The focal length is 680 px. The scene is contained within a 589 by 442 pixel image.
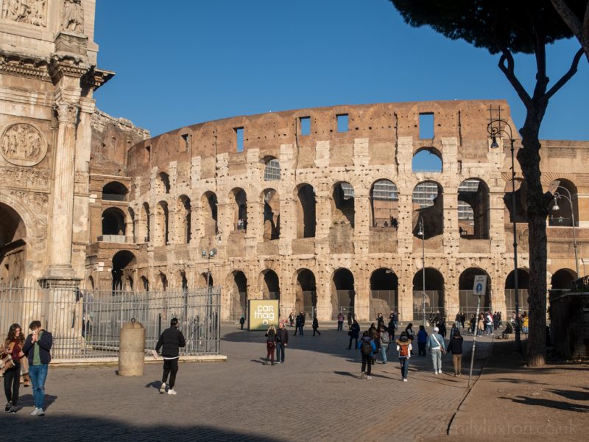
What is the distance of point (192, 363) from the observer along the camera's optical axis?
16781 millimetres

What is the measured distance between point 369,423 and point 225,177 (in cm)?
3457

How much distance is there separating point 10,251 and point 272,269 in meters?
23.4

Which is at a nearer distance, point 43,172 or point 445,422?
point 445,422

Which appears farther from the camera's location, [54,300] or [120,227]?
[120,227]

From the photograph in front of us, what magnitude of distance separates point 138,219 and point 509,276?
25.9 metres

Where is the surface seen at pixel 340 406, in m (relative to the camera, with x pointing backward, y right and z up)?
(-10.07, 0.68, -2.75)

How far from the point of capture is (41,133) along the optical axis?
56.0ft

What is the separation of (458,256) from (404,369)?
24.5m

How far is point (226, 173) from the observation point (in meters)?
42.4

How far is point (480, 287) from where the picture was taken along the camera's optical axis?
14.0 metres

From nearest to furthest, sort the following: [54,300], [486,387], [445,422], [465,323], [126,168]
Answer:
[445,422]
[486,387]
[54,300]
[465,323]
[126,168]

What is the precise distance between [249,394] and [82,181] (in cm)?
858

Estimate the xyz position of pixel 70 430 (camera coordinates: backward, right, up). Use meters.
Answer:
(-7.65, -2.53, -2.36)

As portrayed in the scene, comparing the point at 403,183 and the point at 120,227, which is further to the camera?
the point at 120,227

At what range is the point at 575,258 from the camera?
37094 millimetres

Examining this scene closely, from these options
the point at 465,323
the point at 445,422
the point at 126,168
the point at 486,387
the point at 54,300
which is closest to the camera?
the point at 445,422

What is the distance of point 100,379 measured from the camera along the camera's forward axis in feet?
42.4

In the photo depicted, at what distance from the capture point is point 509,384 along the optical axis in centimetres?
1277

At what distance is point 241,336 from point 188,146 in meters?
18.1

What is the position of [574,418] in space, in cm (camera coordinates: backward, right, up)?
(-884, 366, -257)

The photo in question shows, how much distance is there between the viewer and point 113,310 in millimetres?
17156

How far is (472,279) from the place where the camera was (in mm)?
40344
